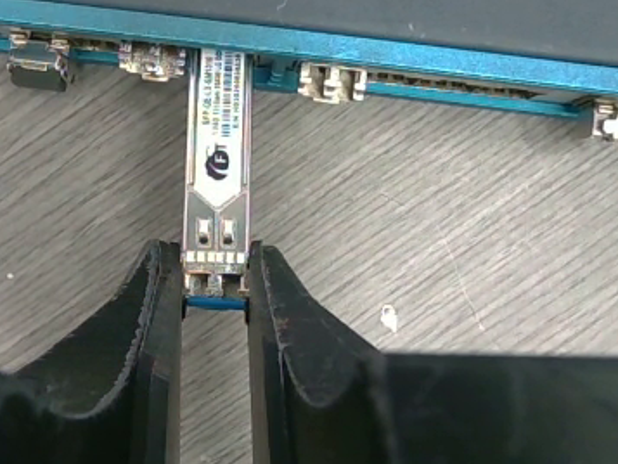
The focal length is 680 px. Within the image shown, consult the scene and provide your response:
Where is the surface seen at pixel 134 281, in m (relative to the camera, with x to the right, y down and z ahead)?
(-0.030, 0.008, 0.115)

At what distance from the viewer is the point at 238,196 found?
136mm

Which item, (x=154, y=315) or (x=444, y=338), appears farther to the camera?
(x=444, y=338)

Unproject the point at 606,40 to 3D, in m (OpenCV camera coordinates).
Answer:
(0.058, -0.038, 0.137)

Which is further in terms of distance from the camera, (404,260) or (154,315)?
(404,260)

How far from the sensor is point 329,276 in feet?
0.572

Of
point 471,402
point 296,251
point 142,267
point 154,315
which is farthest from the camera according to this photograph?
point 296,251

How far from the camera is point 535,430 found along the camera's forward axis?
3.5cm

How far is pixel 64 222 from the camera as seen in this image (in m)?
0.167

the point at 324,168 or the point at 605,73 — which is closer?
the point at 605,73

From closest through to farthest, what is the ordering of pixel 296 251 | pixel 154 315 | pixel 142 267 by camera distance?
pixel 154 315 < pixel 142 267 < pixel 296 251

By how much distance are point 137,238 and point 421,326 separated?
7.5cm

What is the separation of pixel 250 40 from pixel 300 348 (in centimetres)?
6.7

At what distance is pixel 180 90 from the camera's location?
17.0 centimetres

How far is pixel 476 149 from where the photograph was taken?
17.9cm

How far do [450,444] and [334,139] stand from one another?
145 millimetres

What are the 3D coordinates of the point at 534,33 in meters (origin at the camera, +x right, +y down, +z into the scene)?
(0.044, -0.039, 0.136)

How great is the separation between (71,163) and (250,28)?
0.066m

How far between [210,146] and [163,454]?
6.8 cm

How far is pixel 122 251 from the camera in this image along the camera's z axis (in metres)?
0.169

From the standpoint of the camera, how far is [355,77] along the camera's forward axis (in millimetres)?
145

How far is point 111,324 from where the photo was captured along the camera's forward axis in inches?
3.75

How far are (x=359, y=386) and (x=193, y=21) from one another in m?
0.105
